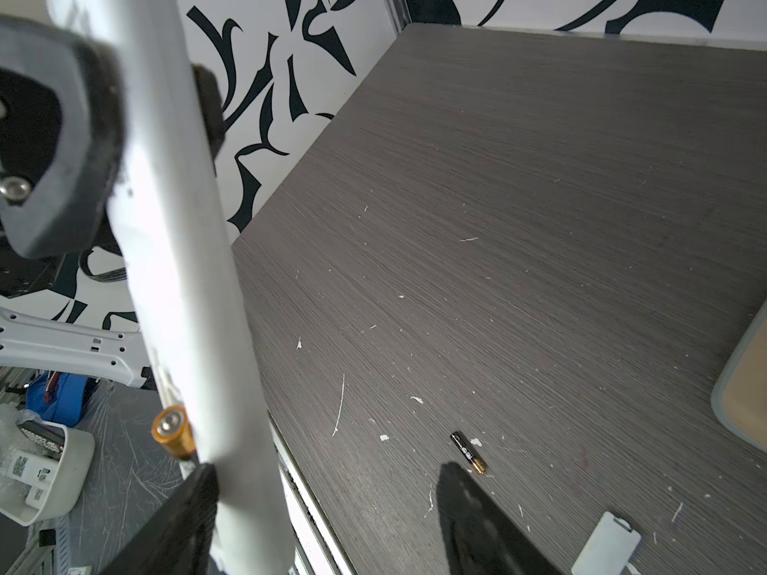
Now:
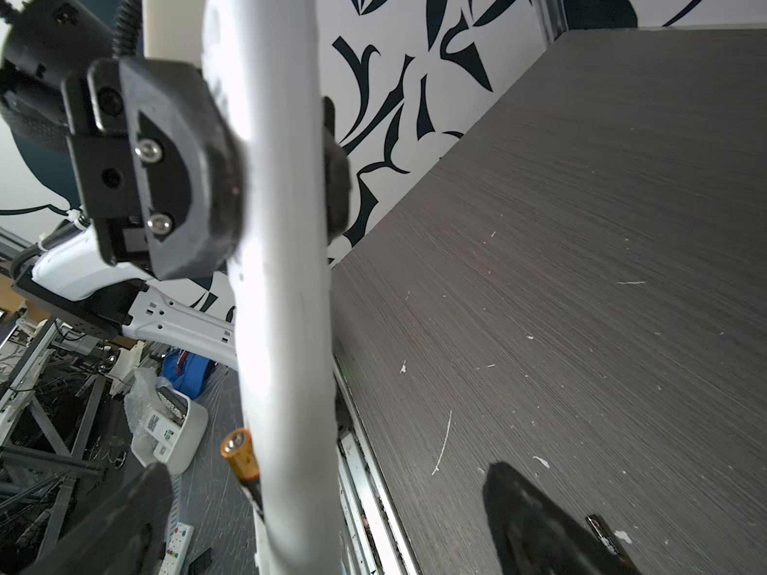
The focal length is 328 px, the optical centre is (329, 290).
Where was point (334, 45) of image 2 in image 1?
[189, 15]
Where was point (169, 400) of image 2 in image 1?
[39, 435]
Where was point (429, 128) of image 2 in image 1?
[302, 109]
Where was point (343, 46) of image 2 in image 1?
[199, 17]
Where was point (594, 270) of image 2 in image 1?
[444, 232]
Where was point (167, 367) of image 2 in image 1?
[32, 397]
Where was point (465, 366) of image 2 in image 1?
[352, 331]
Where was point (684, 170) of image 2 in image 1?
[497, 145]
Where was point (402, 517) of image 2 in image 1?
[310, 482]
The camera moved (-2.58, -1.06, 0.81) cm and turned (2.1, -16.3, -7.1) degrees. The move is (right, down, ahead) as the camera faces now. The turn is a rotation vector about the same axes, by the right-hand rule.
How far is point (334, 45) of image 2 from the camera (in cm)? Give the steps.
In image 1: (189, 15)
Lens distortion: small, but non-square pixels can throw off triangulation
Depth ≈ 59.5 cm
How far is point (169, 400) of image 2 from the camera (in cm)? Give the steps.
In image 1: (39, 435)
Lens distortion: small, but non-square pixels can throw off triangulation
Depth ≈ 82.3 cm
